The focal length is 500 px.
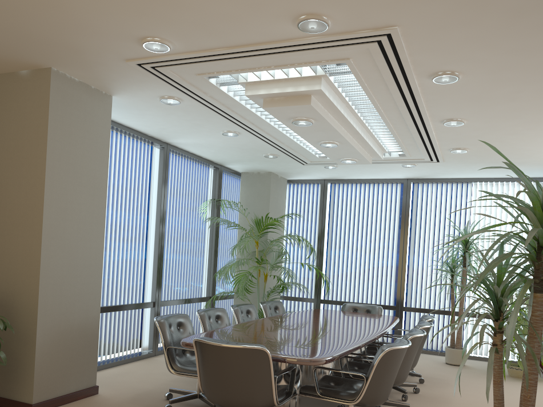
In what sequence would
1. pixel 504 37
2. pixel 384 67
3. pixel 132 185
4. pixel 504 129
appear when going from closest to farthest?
1. pixel 504 37
2. pixel 384 67
3. pixel 504 129
4. pixel 132 185

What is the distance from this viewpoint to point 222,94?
16.4ft

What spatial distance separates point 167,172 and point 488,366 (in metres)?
5.97

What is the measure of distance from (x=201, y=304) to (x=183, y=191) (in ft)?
6.33

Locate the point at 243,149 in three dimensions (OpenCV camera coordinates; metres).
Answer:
(-0.40, -0.77, 7.40)

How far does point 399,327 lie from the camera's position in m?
8.73

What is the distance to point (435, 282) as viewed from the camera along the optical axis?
7.91 meters

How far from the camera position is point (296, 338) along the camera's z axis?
4.61m

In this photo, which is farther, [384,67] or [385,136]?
[385,136]

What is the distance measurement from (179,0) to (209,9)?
200 millimetres

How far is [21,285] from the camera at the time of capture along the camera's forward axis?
4.40 metres

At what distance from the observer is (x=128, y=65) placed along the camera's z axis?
14.4 ft

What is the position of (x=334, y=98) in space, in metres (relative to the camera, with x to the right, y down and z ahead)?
(0.58, -0.96, 4.79)

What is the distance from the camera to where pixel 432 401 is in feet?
17.8

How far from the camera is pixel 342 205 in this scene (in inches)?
377

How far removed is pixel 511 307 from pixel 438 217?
6764 millimetres

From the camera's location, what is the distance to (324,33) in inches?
142

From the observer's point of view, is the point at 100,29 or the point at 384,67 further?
the point at 384,67

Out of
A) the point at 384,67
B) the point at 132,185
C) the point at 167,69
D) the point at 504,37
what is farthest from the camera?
the point at 132,185

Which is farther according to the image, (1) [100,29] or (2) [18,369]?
(2) [18,369]

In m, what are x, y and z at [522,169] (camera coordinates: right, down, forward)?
(3.76, -0.49, 7.71)

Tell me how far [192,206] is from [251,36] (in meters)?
4.77

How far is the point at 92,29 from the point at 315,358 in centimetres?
290
